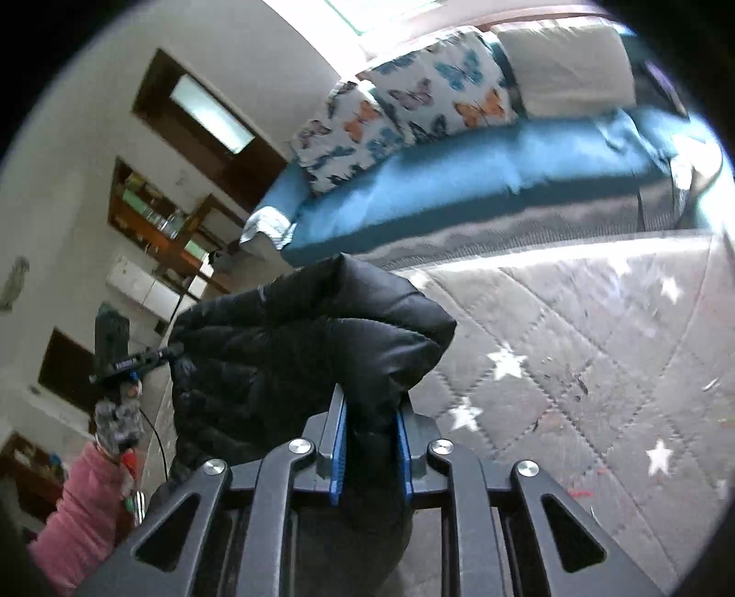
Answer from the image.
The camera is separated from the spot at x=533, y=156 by 73.3cm.
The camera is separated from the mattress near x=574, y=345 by 15.3cm.
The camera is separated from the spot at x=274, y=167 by 195.9cm.
